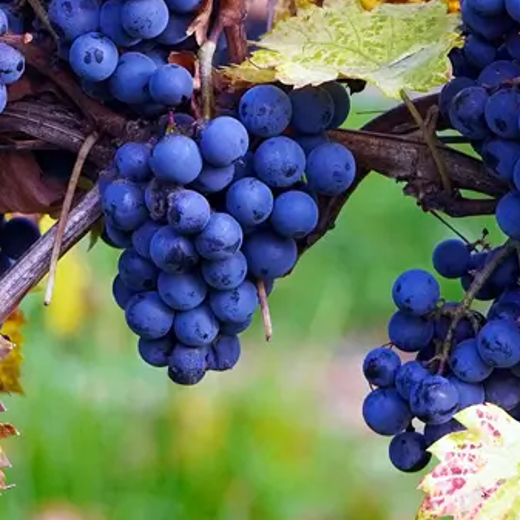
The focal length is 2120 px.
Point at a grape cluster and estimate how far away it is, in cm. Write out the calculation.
Position in the image: (219, 221)
Edge pixels: (139, 354), (330, 82)
Size in pixels = √((330 - 139)² + (354 - 82)²) = 332 px
Actual size ≈ 8.7 cm
Distance = focal length · actual size / size in pixels = 2120 · 8.7 / 332 = 55.6 cm
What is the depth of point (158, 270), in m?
0.56
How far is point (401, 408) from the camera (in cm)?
56.9
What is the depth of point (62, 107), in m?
0.58
